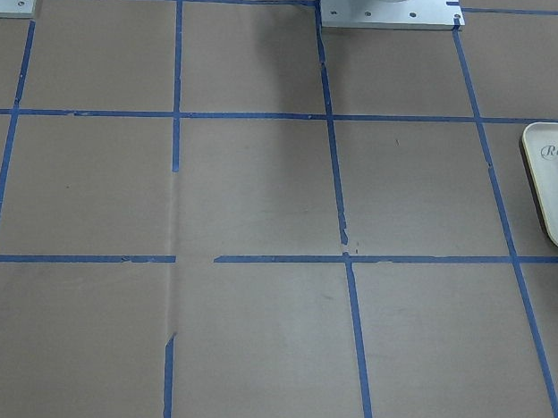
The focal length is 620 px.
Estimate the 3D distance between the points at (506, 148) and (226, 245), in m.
0.467
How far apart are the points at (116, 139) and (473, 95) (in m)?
0.583
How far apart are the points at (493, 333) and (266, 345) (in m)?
0.303
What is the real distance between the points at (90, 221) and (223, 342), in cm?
25.0
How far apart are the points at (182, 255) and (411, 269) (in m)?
0.317
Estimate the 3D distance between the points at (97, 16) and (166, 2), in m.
0.124
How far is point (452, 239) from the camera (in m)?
0.885
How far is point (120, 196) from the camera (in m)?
0.899
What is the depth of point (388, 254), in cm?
87.0
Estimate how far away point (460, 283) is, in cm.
85.9
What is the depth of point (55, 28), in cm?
104.3
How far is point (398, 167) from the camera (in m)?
0.941
